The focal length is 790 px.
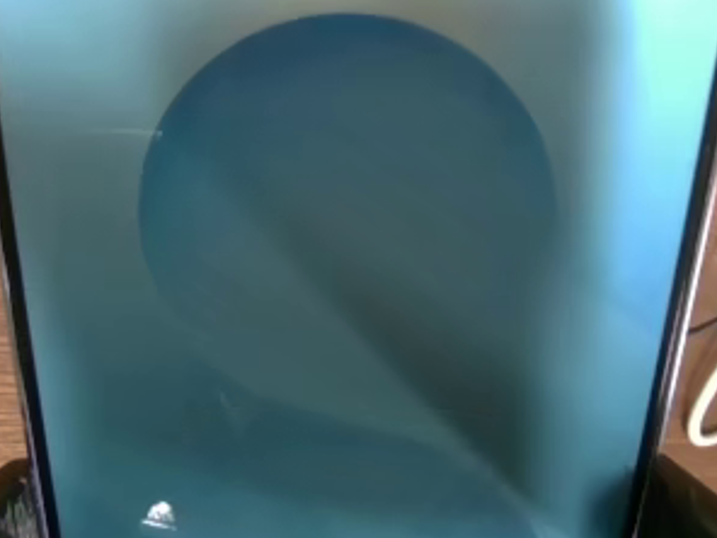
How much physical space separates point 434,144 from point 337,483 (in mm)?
39

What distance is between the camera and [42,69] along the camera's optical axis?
2.75 inches

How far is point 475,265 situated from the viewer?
79 mm

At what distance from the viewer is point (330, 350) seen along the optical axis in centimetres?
8.1

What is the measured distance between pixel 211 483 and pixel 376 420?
0.063ft

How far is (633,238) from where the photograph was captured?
0.079 meters

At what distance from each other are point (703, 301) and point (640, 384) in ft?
1.298

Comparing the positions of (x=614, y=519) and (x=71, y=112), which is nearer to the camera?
(x=71, y=112)

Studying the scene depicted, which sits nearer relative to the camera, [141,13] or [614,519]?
[141,13]

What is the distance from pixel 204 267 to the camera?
0.077 metres

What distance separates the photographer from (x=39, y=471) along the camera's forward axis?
3.34 inches

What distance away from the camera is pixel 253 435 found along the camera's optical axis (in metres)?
0.084

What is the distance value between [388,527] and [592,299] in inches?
1.35

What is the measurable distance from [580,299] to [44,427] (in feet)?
0.189

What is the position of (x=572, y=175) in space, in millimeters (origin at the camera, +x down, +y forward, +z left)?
(-9, 76, -21)

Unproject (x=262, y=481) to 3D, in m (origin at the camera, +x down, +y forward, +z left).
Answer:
(0.023, 0.086, 0.010)

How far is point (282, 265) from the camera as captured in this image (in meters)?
0.078

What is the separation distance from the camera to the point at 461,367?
0.273 feet

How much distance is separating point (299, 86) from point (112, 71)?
0.017 m

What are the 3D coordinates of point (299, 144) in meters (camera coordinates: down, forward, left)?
(-0.012, 0.074, 0.006)
